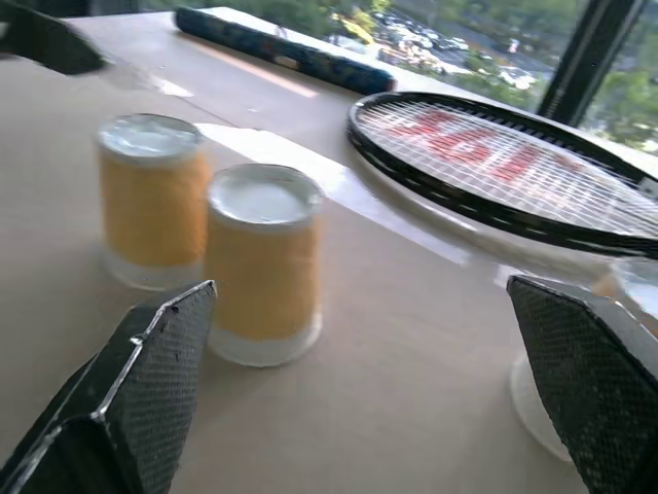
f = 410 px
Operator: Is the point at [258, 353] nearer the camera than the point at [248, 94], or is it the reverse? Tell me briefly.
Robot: It's the point at [258, 353].
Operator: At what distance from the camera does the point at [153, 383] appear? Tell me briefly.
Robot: Roughly 68 millimeters.
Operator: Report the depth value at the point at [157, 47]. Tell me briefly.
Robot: Around 570 millimeters.
